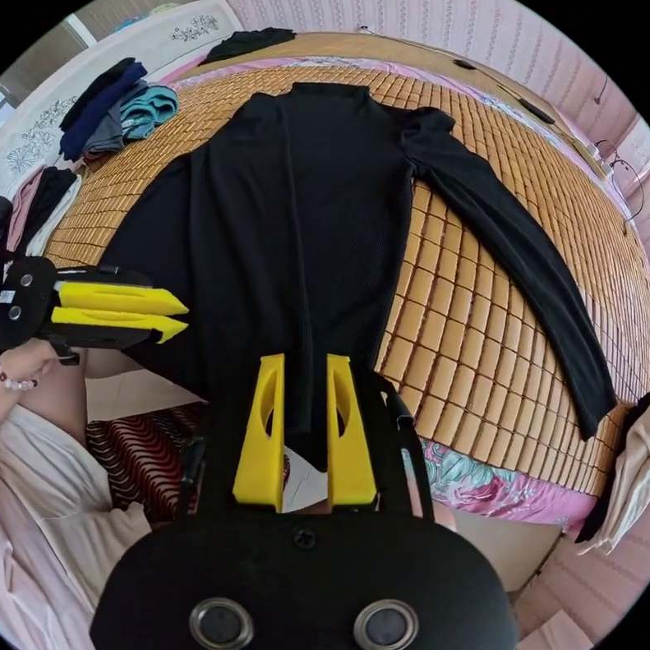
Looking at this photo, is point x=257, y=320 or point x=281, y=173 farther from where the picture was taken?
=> point x=281, y=173
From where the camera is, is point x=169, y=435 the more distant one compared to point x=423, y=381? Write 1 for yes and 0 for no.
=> 1
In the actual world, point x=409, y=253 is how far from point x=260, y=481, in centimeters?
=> ~22.3 cm
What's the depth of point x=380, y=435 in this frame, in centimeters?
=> ~7.3 cm
